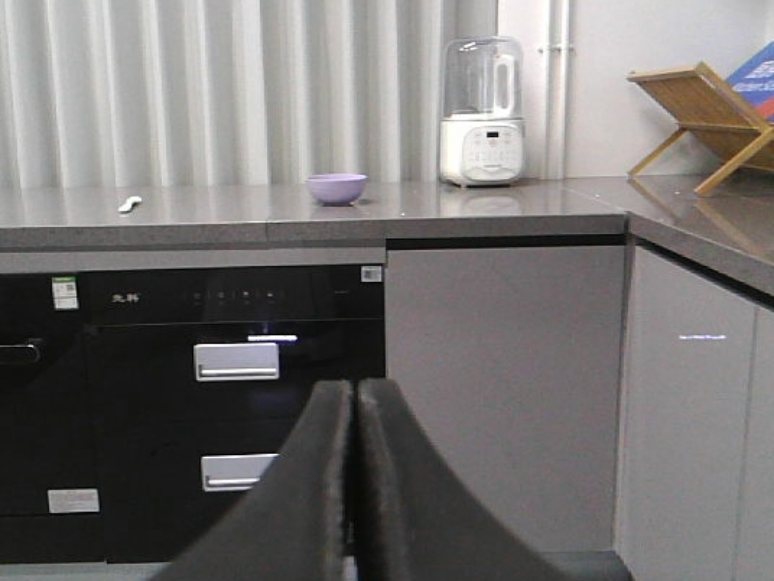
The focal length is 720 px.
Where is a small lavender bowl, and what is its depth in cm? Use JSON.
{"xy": [334, 188], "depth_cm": 149.6}
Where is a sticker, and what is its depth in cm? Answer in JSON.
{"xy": [67, 500], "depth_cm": 147.3}
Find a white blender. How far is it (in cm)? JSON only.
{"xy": [481, 99], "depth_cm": 181.4}
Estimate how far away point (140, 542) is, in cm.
150.1
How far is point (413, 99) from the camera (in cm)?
196.9
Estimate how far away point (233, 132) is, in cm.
198.8
